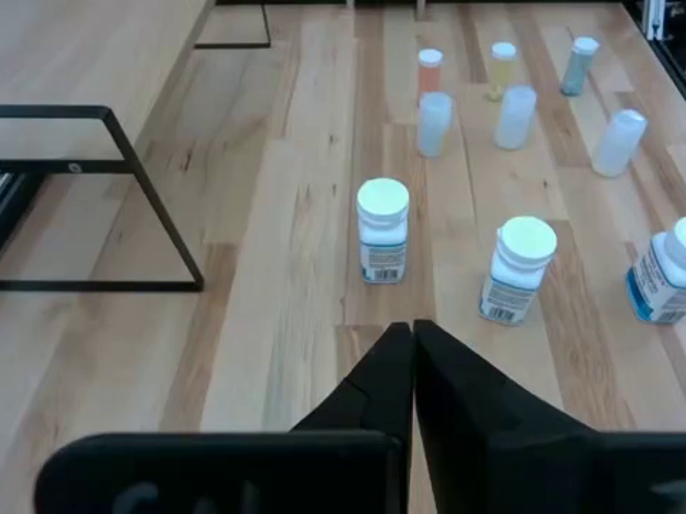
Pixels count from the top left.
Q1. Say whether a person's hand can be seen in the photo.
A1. No, none is visible.

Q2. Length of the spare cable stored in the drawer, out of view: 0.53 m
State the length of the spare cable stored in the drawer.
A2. 0.53 m

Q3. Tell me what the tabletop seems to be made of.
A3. It seems to be made of light-coloured wood.

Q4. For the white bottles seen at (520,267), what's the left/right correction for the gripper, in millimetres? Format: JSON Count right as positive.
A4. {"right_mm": 95}

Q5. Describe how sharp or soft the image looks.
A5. The image is a little soft, so the fine print on the labels can't be read.

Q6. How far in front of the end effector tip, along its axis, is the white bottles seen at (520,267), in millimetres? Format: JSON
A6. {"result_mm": 204}

